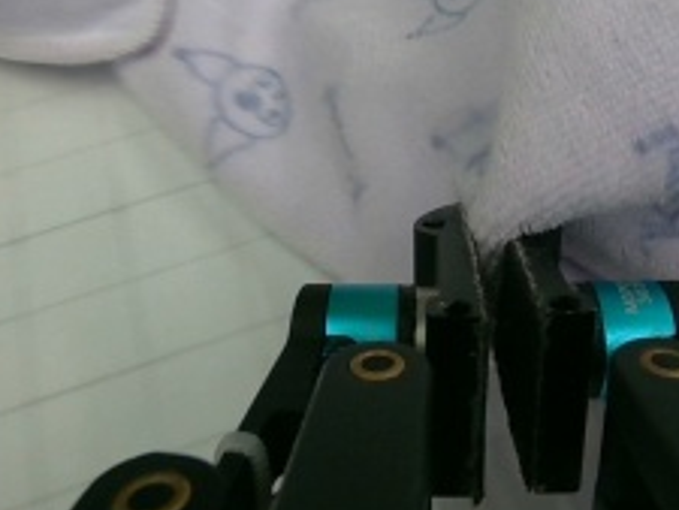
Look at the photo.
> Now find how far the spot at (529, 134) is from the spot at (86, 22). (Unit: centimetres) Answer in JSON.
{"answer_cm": 14.2}
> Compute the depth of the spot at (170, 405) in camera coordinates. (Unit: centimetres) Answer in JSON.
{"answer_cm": 13.7}
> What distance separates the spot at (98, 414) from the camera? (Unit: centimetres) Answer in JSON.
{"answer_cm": 13.8}
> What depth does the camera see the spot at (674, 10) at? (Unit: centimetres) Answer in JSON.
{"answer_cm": 8.1}
